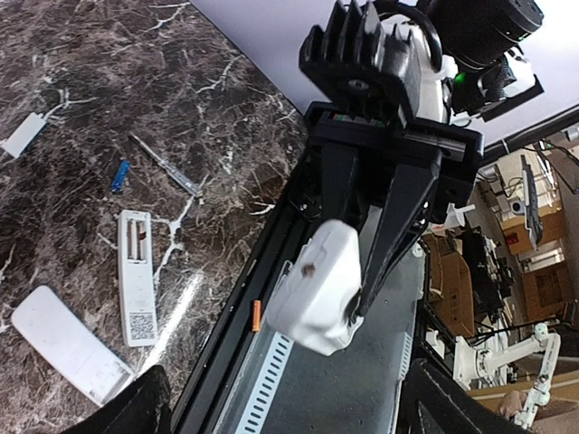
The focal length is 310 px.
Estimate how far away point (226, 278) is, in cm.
40.2
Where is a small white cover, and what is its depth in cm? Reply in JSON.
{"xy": [23, 136], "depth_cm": 26.1}
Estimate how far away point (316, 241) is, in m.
0.115
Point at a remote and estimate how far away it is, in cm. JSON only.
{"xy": [317, 289], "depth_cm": 10.5}
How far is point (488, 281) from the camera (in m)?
2.851
